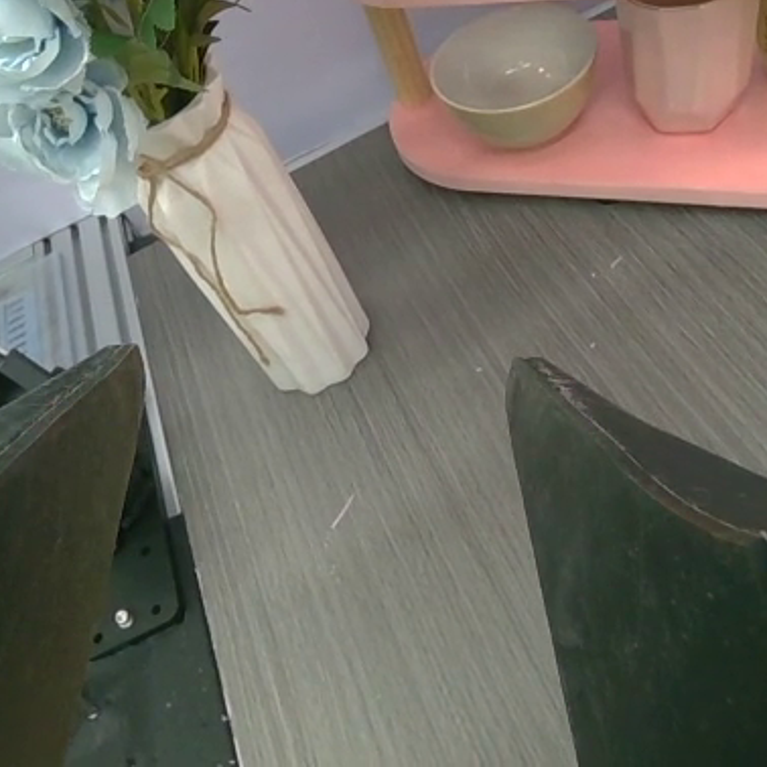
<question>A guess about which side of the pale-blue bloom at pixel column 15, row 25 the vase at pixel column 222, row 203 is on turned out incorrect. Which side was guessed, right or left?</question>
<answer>left</answer>
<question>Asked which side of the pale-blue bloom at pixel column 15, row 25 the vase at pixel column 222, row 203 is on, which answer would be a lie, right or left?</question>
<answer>left</answer>
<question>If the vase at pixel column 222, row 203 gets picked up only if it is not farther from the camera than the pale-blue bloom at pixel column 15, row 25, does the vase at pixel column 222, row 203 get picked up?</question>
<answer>no</answer>
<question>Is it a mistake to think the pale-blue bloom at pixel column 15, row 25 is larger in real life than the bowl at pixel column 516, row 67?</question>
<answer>yes</answer>
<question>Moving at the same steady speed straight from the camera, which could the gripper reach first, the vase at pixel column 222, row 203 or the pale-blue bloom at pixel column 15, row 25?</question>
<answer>the pale-blue bloom</answer>
